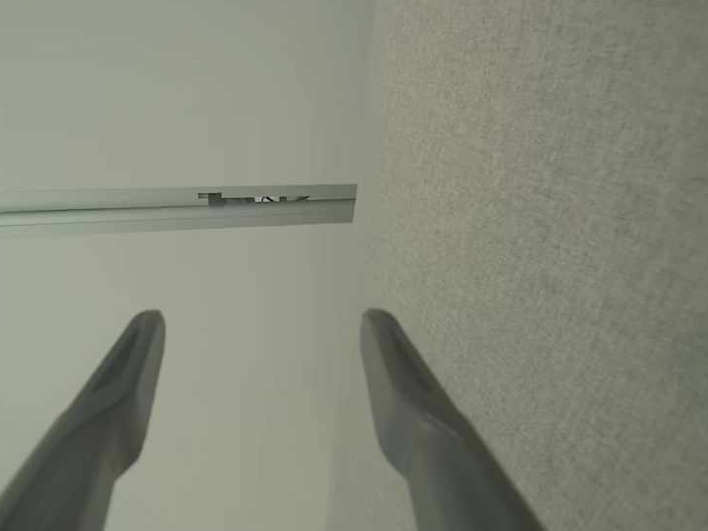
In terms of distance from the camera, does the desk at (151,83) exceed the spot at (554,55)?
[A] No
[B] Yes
[B] Yes
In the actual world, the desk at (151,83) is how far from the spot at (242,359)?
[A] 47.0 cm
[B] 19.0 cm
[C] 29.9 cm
[A] 47.0 cm
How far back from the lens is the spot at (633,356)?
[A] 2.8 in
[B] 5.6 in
[B] 5.6 in
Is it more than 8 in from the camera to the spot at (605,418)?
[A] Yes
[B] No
[B] No
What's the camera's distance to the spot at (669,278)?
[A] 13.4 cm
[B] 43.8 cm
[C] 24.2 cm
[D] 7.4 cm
[A] 13.4 cm
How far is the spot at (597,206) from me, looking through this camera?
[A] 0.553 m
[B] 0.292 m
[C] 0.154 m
[C] 0.154 m
